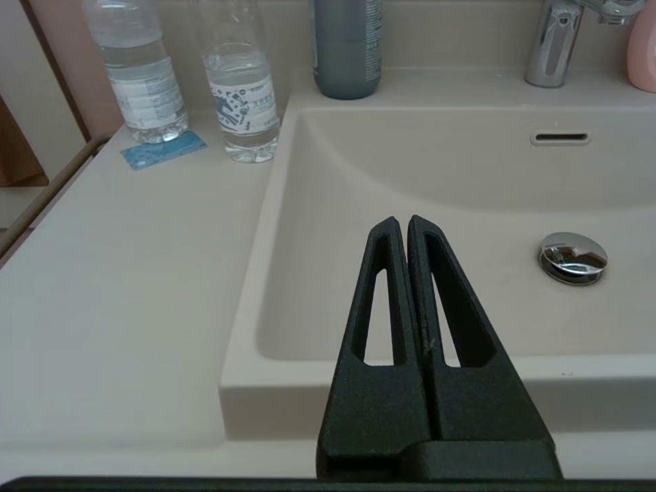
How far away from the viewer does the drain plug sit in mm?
453 mm
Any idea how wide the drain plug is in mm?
64 mm
